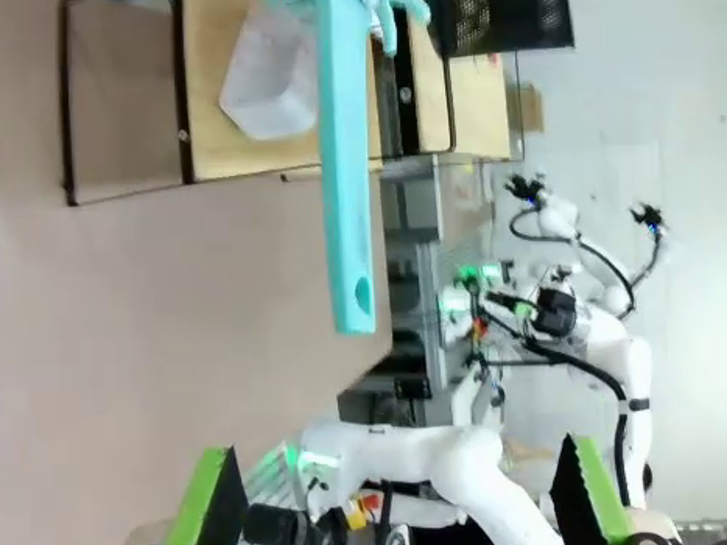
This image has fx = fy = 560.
(1) The spot at pixel (210, 192) and the shelf seen at (207, 89): which of them is farther from the lens?
Solution: spot at pixel (210, 192)
(2) The spot at pixel (77, 511) and the spot at pixel (696, 405): which of them is farther from the lens?
Solution: spot at pixel (696, 405)
(3) The spot at pixel (553, 59) and the spot at pixel (263, 69): which of them is farther from the lens?
Solution: spot at pixel (553, 59)
(4) The spot at pixel (411, 111) and the spot at pixel (688, 195): which of them is farther from the lens?
Solution: spot at pixel (688, 195)
(5) What is the true 3D distance from the shelf seen at (207, 89) to the spot at pixel (411, 111)? Answer in inches. Number only.
Solution: 7.1
(6) how far apart the spot at pixel (263, 69) and the spot at pixel (688, 195)
Answer in inches. Number only.
Solution: 133.6
